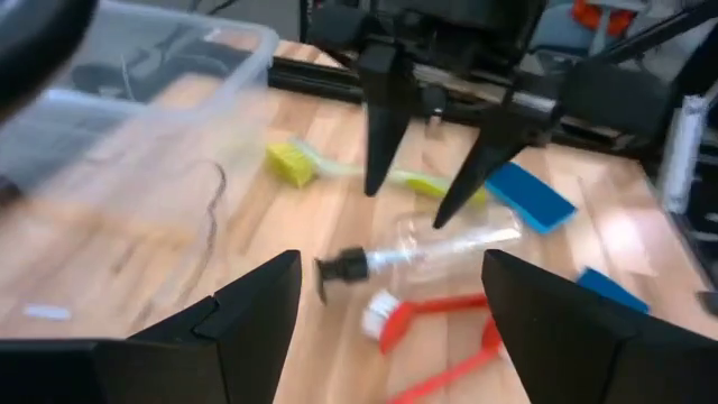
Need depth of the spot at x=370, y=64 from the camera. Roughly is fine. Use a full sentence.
The z-distance from the camera to the spot at x=370, y=64 is 20 cm.
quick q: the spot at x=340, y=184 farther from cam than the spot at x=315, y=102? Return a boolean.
false
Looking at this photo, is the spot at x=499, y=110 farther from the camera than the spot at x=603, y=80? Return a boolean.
true
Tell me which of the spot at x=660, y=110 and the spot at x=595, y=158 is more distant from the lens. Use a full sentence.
Of the spot at x=660, y=110 and the spot at x=595, y=158, the more remote from the camera is the spot at x=595, y=158.
